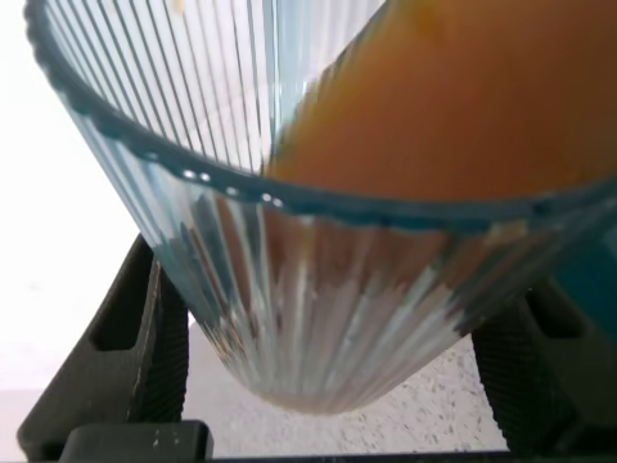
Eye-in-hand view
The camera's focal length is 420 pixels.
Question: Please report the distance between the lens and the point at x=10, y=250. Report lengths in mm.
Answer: About 495 millimeters

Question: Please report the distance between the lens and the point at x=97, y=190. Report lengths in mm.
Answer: About 431 millimeters

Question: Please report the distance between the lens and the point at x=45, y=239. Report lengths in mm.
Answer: About 486 millimeters

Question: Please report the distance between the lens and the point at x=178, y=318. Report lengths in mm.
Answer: About 91 millimeters

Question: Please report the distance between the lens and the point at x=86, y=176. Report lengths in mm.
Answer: About 414 millimeters

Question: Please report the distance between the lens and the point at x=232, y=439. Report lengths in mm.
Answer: About 518 millimeters

